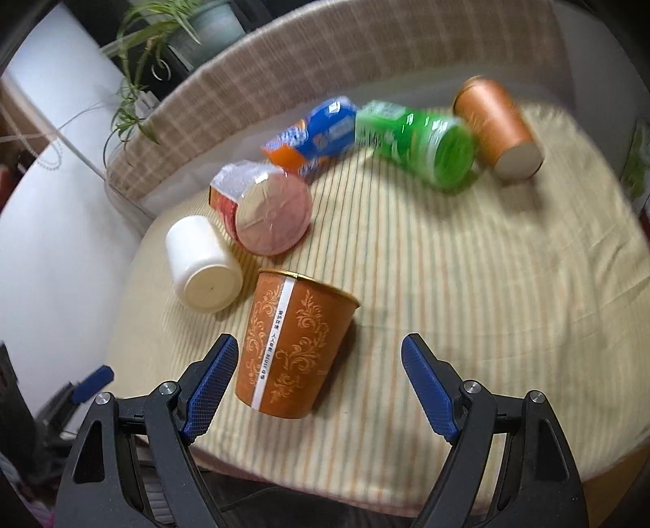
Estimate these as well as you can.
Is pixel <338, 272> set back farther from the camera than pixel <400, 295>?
Yes
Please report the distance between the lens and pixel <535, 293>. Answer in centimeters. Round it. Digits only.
12
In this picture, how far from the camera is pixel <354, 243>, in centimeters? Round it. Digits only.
22
